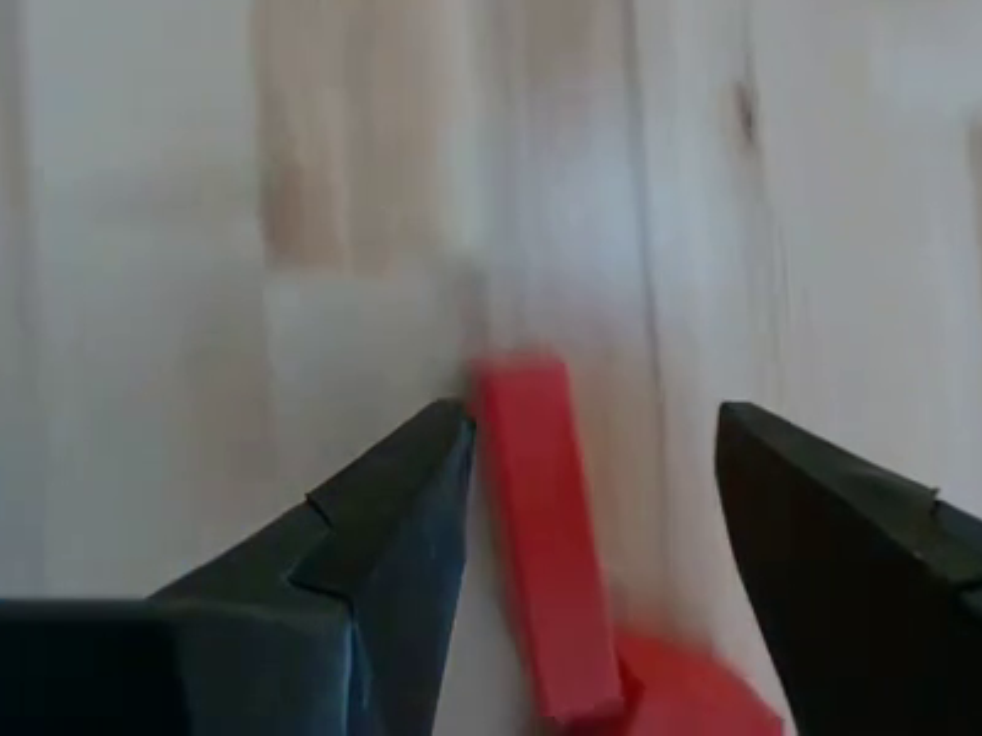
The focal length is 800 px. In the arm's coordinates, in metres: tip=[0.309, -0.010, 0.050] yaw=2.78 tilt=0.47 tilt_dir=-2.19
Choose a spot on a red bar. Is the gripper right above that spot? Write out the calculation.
Red bar: pixel (541, 528)
Where the gripper would land: (566, 425)
Offset right in the image ≈ -0.004 m
Offset up in the image ≈ -0.018 m
Image right, in the arm's axes = (cos(yaw), sin(yaw)) = (cos(2.78), sin(2.78)) = (-0.935, 0.354)
Image up, in the arm's axes = (-sin(yaw), cos(yaw)) = (-0.354, -0.935)
Move = offset right × image right + offset up × image up = -0.004 × (-0.935, 0.354) + (-0.018) × (-0.354, -0.935) = (0.010, 0.015) m
New position = tip + move = (0.309, -0.010) + (0.010, 0.015) = (0.319, 0.005) m
Distance to move = √(0.010² + 0.015²) = 0.018 m
Lined up (within 0.02 m)? 0.018 < 0.02, so yes
